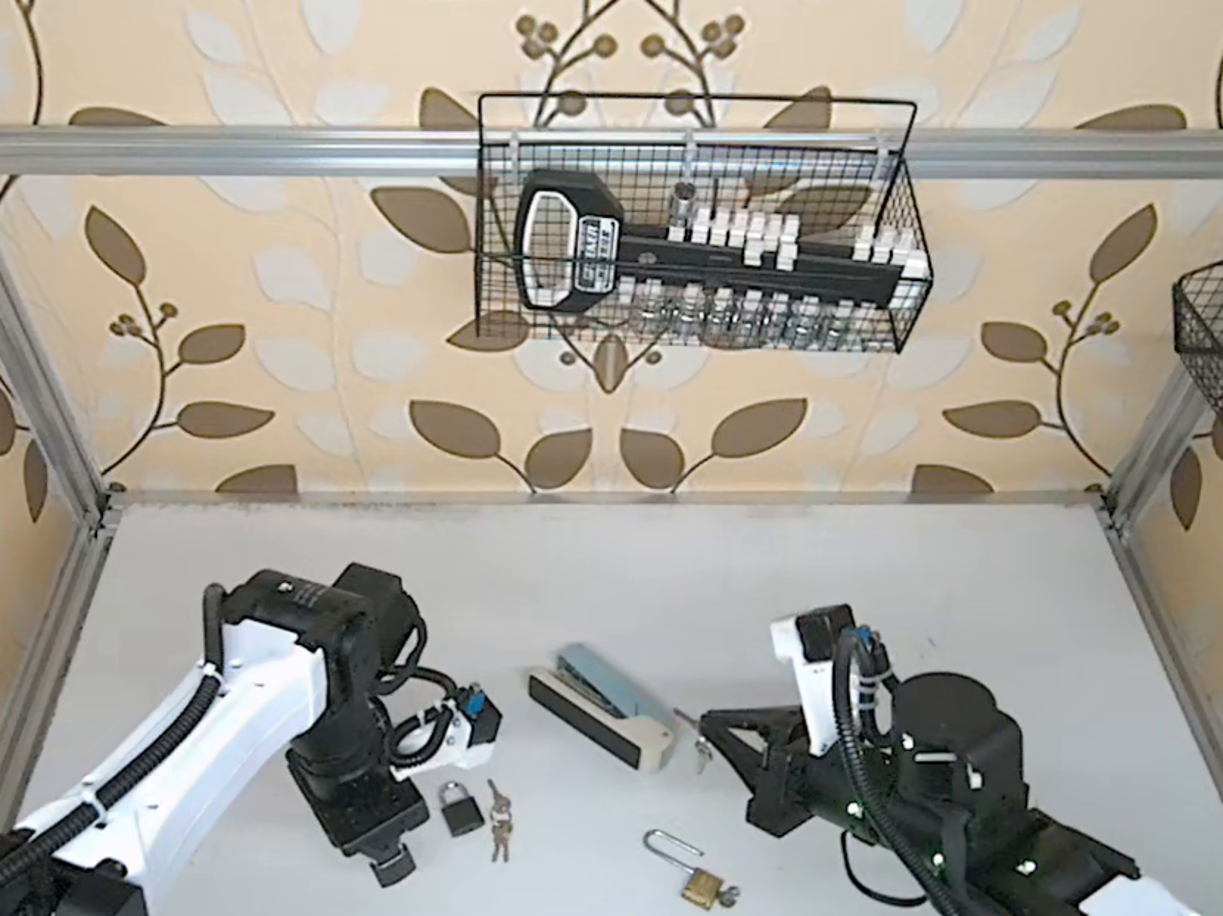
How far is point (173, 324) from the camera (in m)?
1.094
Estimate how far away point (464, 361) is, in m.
1.118
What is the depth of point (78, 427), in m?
1.205
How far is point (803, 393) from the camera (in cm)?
116.4
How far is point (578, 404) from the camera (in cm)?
116.5
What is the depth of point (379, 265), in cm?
103.8
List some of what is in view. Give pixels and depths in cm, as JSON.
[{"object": "brass padlock", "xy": [702, 890], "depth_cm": 92.8}, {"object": "black socket tool set", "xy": [678, 267], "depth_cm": 84.0}]
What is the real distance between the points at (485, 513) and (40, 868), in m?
0.809
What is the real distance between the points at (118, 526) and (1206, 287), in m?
1.083
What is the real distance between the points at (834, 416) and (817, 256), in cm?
36.9
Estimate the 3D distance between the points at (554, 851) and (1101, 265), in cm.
76.0
